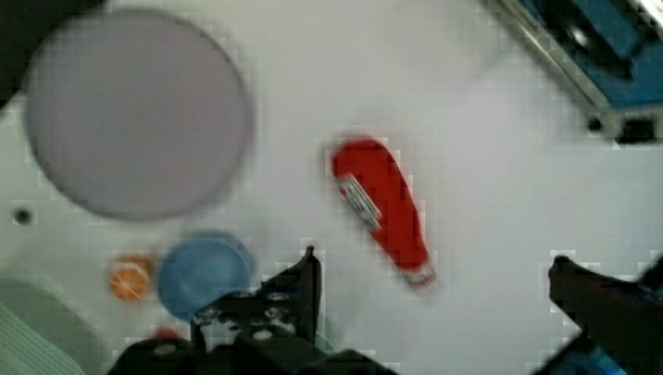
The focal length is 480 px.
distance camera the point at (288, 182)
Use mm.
Around 566 mm
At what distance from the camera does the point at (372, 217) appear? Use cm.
Around 54.3 cm
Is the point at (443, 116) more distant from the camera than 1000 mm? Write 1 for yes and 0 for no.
0
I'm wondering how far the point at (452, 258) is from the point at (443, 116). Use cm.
Around 16.5 cm
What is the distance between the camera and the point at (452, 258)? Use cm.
Around 55.1 cm
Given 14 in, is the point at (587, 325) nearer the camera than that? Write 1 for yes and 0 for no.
1
